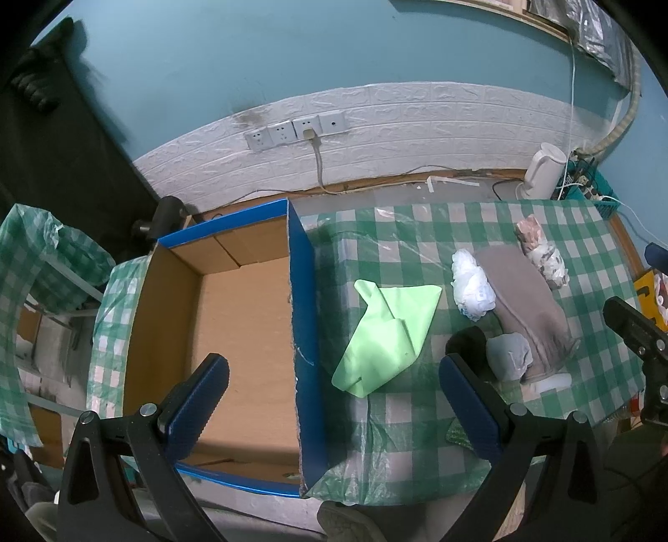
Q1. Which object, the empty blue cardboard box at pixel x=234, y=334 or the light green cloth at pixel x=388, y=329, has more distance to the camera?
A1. It's the empty blue cardboard box.

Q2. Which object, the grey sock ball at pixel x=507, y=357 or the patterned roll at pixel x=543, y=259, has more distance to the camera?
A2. It's the patterned roll.

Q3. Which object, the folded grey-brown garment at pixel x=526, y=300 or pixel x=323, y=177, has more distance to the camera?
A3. It's pixel x=323, y=177.

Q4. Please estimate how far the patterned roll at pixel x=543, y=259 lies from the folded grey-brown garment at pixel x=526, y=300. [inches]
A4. I'd say 3.4 inches.

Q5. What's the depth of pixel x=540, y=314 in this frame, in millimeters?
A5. 242 millimeters.

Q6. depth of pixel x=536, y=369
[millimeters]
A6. Its depth is about 218 millimeters.

